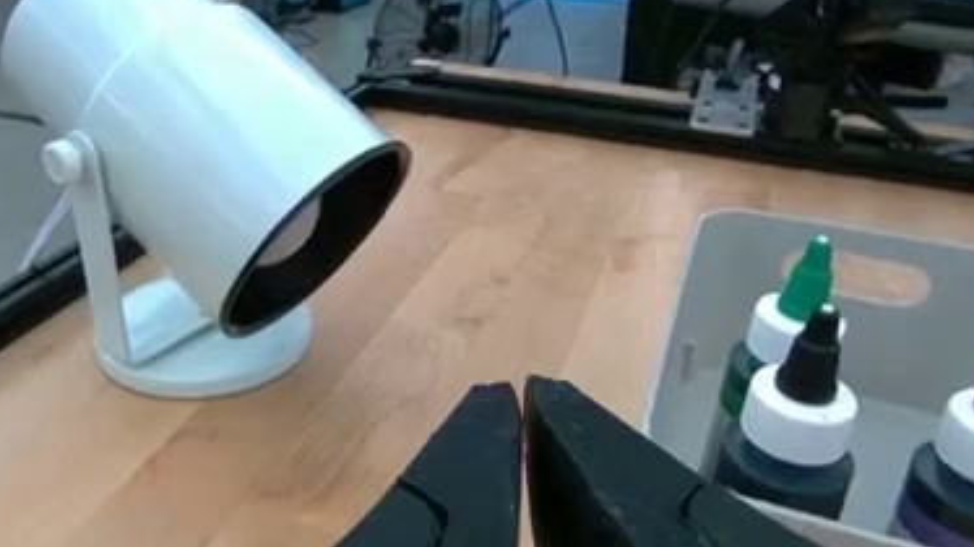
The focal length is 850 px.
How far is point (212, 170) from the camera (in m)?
0.320
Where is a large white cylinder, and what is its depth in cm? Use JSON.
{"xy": [251, 165], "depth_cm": 31.9}
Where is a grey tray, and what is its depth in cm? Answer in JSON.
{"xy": [928, 347], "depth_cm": 37.4}
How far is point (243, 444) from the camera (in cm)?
35.5
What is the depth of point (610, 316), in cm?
45.5
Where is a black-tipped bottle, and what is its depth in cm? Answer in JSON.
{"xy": [782, 462], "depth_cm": 22.7}
